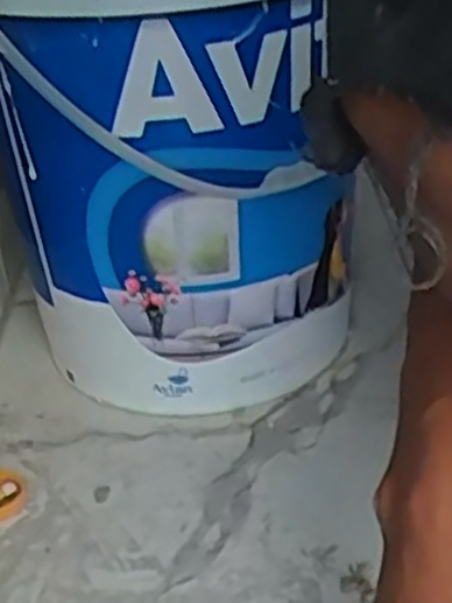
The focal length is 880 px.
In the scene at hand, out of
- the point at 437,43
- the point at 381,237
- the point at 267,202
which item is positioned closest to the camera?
the point at 437,43

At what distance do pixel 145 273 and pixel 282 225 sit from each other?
0.10 metres

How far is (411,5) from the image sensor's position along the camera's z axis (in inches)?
8.22

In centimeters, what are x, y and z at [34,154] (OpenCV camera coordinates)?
(-13.1, -10.0, 60.8)

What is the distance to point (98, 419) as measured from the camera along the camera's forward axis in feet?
2.29

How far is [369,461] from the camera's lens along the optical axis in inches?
24.71

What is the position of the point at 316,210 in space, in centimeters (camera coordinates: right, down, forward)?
(6.5, -6.6, 64.0)

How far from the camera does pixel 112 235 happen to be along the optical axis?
614mm

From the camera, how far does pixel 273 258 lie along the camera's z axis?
63.5 centimetres

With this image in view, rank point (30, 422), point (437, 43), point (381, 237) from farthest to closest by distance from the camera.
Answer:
point (381, 237)
point (30, 422)
point (437, 43)

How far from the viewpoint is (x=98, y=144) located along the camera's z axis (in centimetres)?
57.4

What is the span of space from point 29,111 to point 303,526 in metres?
0.33

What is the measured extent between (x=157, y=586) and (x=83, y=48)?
1.097ft

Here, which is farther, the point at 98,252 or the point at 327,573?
the point at 98,252

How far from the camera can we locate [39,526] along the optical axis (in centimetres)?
60.7

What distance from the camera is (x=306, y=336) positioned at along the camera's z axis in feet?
2.28

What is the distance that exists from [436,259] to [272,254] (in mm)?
400

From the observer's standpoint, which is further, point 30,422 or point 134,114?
point 30,422

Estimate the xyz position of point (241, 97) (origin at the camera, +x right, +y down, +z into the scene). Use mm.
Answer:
(10, -128, 559)

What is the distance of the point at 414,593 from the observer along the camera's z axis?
0.37 metres

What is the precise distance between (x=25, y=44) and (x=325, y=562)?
0.37 m

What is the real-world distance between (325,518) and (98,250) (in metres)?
0.24
